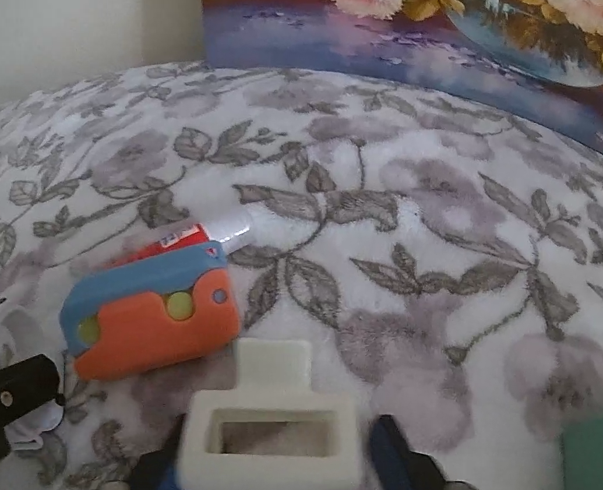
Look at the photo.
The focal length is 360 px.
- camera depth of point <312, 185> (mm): 197
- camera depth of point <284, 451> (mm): 101
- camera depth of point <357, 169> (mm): 206
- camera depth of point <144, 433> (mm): 110
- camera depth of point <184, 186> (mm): 200
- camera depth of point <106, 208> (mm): 194
